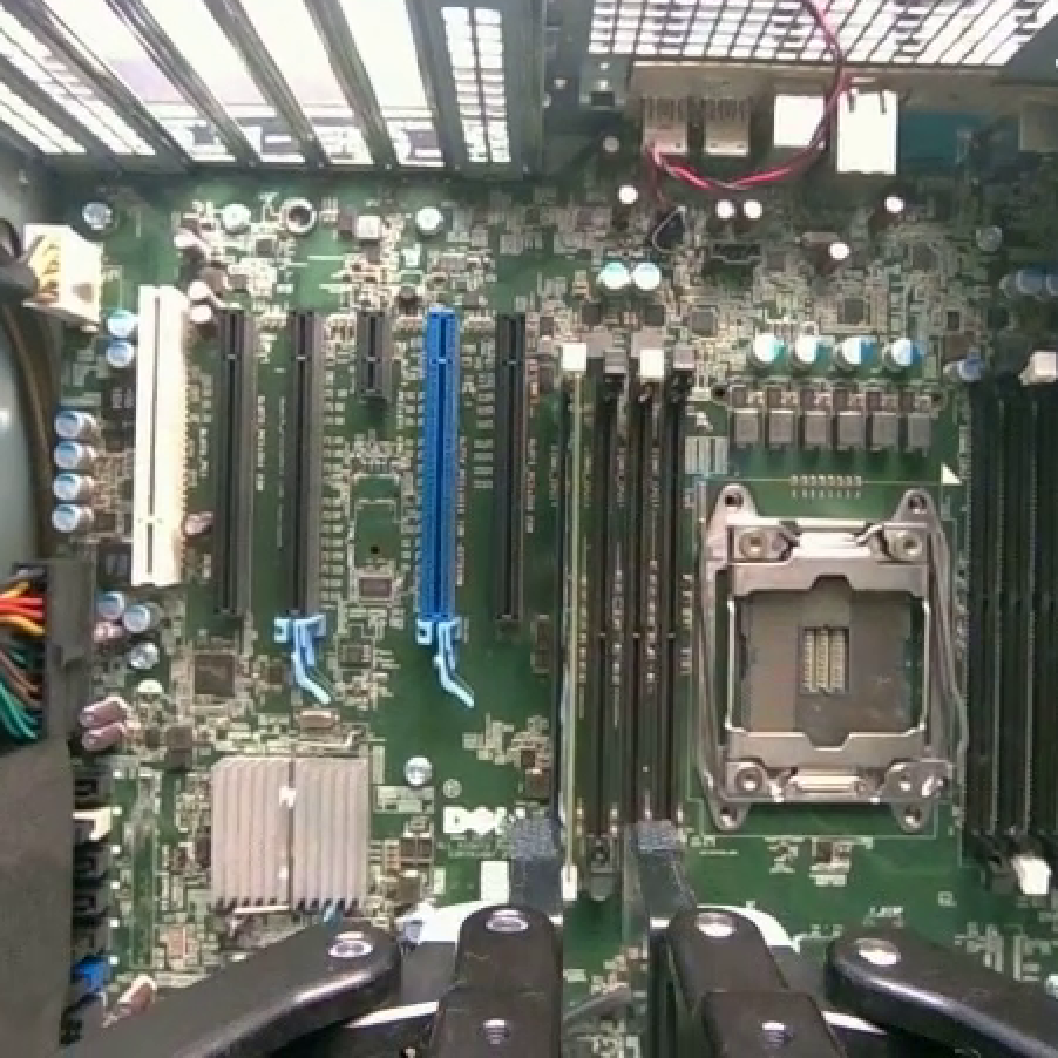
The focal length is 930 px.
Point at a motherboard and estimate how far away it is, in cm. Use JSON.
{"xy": [592, 500], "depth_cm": 27.7}
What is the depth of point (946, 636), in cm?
27.4
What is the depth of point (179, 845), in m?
0.275
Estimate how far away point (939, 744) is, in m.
0.278
